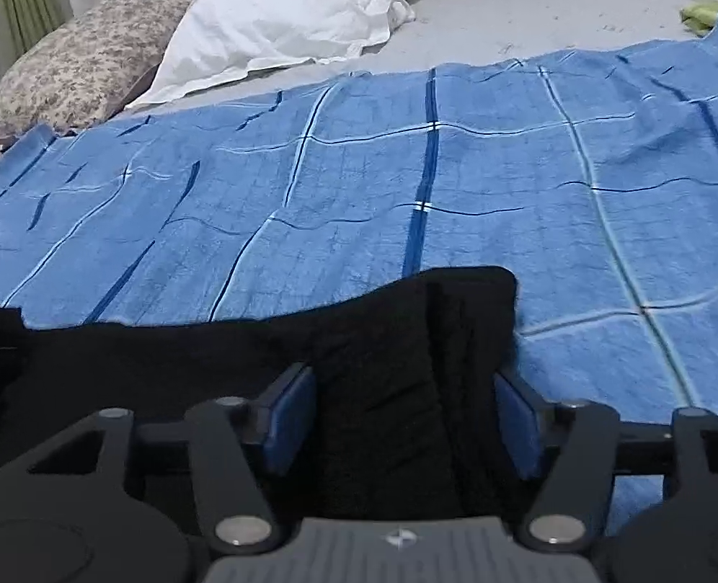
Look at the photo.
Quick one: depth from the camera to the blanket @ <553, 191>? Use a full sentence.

As far as I can tell, the blanket @ <553, 191> is 0.291 m from the camera.

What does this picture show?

A robot gripper is at a piece of black fabric lying on a blue striped cloth, with pillows in the background.

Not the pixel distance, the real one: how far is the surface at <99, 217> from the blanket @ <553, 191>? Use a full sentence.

The actual distance between the surface at <99, 217> and the blanket @ <553, 191> is close to 0.356 m.

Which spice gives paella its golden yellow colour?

Saffron

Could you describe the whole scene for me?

A dark gripper with blue pads on its fingers reaches in from the bottom, with black fabric between and around its fingers. Beyond it, a blue cloth with white and dark blue lines is spread over a pale surface. At the back on the left are a white pillow and a floral-patterned one, and there is a bit of green at each upper corner.

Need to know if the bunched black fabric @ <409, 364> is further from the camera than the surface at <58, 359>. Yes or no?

no

